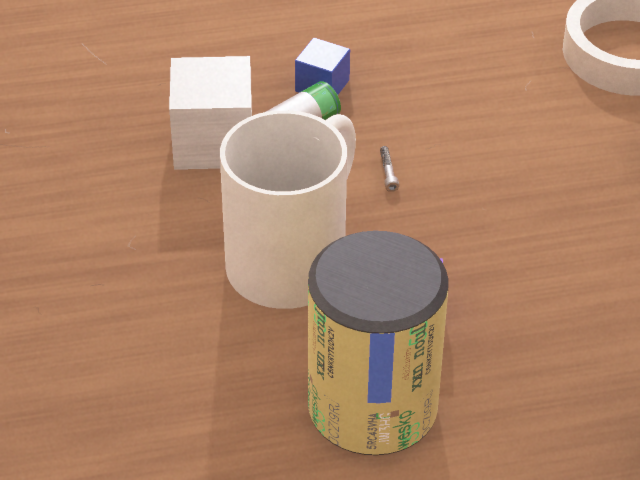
Ranking the can @ (375, 341) and the cube @ (206, 106) by distance from the camera, which comes out farther?

The cube.

For this image, determine the depth of the mug @ (282, 221).

94.3 centimetres.

What distance is the spot at (492, 91) from the camera at?

114.1 centimetres.

Give me the depth of the bolt @ (388, 169).

107.2 centimetres.

does the spot at (617, 216) sit further than 200 centimetres away from the lens

No.

